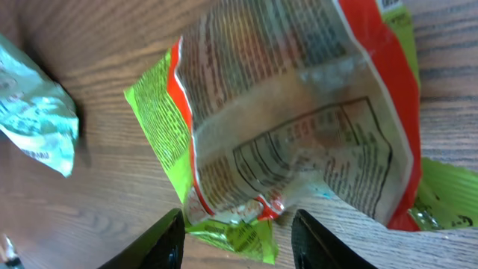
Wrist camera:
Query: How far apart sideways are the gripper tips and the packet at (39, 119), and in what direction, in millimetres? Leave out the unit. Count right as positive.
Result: -169
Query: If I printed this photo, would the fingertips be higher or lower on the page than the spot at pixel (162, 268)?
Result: higher
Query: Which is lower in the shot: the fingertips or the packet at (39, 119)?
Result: the fingertips
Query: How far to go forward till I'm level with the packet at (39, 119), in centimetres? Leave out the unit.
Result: 11.7
